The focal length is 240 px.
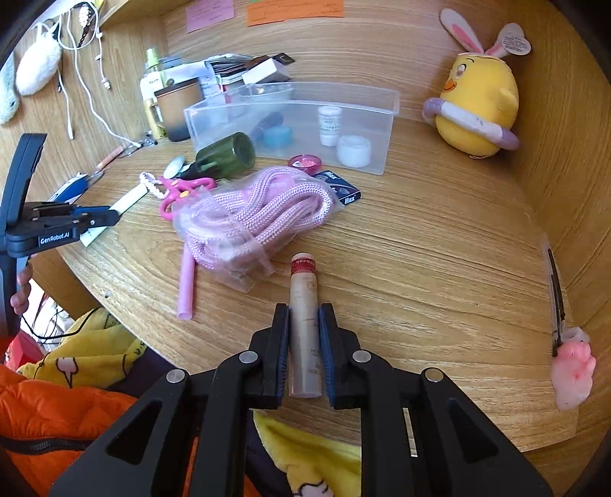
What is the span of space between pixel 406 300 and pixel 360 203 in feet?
0.324

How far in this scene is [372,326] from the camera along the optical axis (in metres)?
0.125

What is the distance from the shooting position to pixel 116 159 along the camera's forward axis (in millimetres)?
388

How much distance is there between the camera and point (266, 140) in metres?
0.248

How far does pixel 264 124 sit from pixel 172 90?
9.29 inches

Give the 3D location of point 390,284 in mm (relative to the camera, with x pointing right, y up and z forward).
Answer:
(57, -20, 143)

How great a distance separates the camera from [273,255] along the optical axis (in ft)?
0.531

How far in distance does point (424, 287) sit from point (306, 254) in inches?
3.19

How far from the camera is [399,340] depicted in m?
0.118

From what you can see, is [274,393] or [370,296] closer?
[274,393]

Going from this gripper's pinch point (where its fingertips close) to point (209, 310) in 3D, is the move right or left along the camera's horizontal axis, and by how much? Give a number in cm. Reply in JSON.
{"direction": "left", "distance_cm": 5.9}

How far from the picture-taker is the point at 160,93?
0.290 metres

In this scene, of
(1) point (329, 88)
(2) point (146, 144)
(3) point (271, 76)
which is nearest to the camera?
(1) point (329, 88)

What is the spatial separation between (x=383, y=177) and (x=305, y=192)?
112 millimetres

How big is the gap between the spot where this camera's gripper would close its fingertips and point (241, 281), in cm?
4.4

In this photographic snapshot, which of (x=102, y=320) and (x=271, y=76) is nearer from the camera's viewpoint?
(x=102, y=320)

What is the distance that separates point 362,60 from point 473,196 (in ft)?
1.099

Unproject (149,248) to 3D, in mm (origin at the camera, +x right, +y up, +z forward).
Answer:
(-135, 5, 179)

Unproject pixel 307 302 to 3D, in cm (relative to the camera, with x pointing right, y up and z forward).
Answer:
(0.4, -2.5, 12.0)

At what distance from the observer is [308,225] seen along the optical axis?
171mm

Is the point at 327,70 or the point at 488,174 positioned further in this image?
the point at 327,70

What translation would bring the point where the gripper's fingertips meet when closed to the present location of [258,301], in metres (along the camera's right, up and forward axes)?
(-0.027, 0.007, 0.012)

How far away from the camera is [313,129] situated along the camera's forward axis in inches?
8.57

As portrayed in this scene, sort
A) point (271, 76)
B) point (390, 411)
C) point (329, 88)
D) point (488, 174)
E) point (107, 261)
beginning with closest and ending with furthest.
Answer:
point (390, 411) → point (107, 261) → point (488, 174) → point (329, 88) → point (271, 76)

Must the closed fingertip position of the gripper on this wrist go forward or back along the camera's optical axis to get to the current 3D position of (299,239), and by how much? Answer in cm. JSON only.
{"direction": "forward", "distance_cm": 4.5}

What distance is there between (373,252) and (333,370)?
10.8cm

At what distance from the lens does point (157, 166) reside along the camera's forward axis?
1.003 ft
